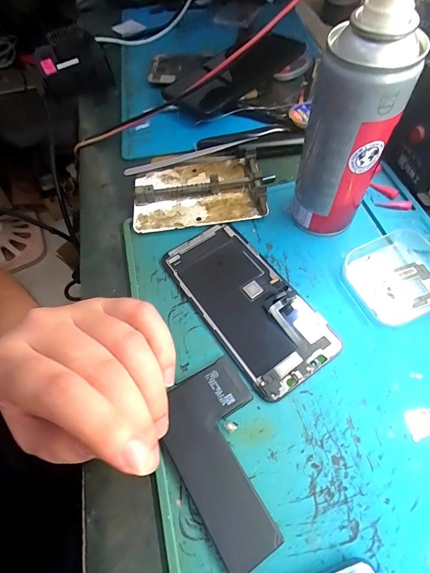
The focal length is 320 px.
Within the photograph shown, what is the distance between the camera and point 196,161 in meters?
0.315

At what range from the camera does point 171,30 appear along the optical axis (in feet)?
1.410

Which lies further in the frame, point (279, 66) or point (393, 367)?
point (279, 66)

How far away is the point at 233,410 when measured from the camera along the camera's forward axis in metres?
0.203

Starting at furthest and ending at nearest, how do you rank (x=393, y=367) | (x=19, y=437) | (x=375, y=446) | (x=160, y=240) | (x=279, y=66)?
(x=279, y=66) > (x=160, y=240) > (x=393, y=367) > (x=375, y=446) > (x=19, y=437)

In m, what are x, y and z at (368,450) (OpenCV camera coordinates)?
(0.090, 0.095, 0.190)

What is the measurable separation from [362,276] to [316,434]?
0.390ft

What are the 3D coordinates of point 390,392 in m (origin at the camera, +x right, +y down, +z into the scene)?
(0.110, 0.067, 0.205)

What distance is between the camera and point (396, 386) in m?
0.206

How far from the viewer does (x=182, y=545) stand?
6.82 inches

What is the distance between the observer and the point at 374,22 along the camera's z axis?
153mm

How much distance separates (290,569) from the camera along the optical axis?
166mm

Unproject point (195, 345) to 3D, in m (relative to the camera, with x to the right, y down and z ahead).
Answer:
(-0.014, 0.041, 0.227)

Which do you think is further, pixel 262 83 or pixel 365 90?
pixel 262 83

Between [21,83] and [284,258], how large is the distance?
89.8 centimetres

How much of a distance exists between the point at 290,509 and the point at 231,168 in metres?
0.270

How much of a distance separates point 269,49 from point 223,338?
0.291 metres

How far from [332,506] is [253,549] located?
0.048 metres

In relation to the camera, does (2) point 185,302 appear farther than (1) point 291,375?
Yes

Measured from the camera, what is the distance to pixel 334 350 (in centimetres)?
21.8

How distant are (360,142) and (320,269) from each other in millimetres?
95

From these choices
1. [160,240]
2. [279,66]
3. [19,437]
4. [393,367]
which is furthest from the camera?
[279,66]

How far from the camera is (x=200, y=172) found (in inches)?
12.28
